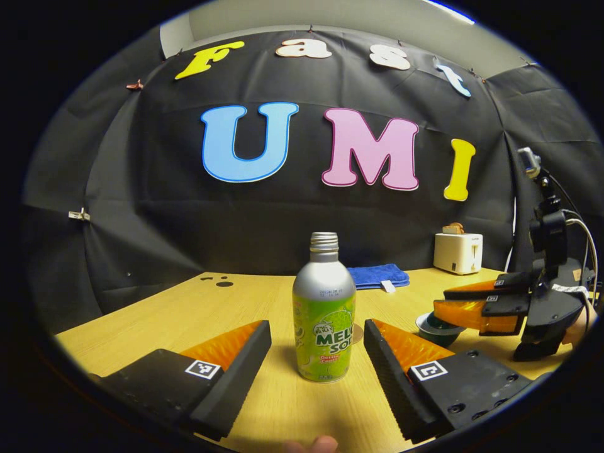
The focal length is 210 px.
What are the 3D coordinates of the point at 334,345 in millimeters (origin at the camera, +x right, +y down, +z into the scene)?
(27, 120, 149)

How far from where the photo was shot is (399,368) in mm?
69

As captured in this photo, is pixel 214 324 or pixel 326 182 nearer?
pixel 214 324

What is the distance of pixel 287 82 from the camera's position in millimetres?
510

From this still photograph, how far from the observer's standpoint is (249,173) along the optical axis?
1.783 feet

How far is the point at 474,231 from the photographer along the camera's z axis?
603mm

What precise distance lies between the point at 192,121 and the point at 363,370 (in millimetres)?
802

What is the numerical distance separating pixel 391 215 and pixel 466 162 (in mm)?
470

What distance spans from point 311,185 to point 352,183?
12.1cm

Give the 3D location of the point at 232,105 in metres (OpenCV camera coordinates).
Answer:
(-0.233, -0.439, 0.509)

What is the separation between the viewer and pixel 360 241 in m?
0.615

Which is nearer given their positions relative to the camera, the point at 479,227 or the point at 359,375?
the point at 359,375

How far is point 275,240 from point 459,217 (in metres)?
0.713

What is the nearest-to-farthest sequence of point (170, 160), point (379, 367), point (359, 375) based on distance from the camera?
point (379, 367)
point (359, 375)
point (170, 160)

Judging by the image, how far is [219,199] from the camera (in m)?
0.558

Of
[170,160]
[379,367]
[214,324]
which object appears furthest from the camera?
[170,160]

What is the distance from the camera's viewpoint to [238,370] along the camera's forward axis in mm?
76

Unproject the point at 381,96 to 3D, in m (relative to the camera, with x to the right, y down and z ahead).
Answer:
(0.271, -0.535, 0.538)

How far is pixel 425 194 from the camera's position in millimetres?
603

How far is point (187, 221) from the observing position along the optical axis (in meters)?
0.556

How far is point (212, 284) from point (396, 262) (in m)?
0.603

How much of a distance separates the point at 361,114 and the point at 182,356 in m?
0.731

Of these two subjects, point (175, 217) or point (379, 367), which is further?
point (175, 217)
